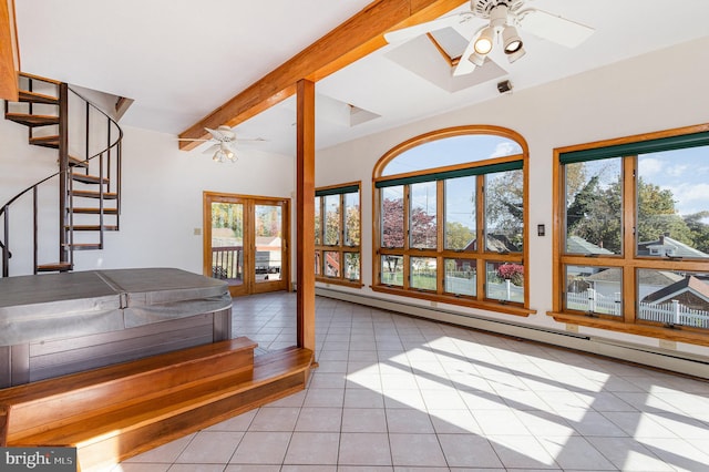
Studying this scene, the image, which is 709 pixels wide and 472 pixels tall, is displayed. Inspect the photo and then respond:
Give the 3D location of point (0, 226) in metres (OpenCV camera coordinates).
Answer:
(-4.49, -0.12, 4.02)

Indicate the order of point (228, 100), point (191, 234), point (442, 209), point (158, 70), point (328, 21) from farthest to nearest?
point (191, 234) → point (442, 209) → point (228, 100) → point (158, 70) → point (328, 21)

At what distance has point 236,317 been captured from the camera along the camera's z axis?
16.1 feet

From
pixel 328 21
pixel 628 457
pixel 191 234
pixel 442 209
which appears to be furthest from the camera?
pixel 191 234

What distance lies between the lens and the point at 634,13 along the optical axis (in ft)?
8.41

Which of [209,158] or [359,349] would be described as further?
[209,158]

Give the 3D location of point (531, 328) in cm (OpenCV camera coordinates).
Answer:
(216, 113, 387)

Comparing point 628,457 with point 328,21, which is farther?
point 328,21

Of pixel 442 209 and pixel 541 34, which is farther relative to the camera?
pixel 442 209

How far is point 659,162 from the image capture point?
3164 mm

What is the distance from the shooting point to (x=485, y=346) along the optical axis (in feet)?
12.4

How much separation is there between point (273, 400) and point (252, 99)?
3161mm

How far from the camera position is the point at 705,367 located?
9.45ft

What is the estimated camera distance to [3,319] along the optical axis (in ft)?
5.68

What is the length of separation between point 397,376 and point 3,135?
5631mm

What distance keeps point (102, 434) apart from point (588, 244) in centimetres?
457

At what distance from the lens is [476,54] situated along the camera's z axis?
214cm

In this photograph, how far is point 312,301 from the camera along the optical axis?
324 centimetres

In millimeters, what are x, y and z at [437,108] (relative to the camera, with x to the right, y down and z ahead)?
(1169, -1812, 4492)

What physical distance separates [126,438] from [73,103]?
15.8ft

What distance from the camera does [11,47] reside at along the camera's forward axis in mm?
2406

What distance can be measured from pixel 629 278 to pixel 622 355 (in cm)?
80

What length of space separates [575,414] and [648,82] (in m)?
3.19
